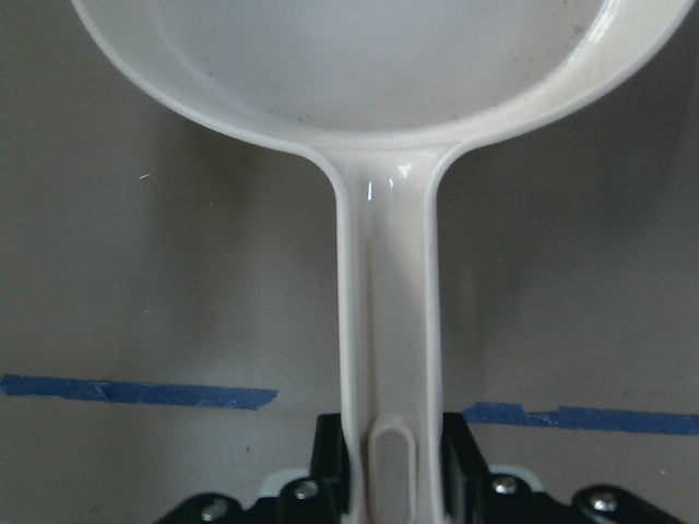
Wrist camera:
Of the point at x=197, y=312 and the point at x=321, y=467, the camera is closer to the point at x=321, y=467.
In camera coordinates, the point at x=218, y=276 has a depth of 0.246 m.
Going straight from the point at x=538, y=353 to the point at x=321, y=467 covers 0.150 m.
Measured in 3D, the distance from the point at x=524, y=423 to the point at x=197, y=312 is 0.168 m.
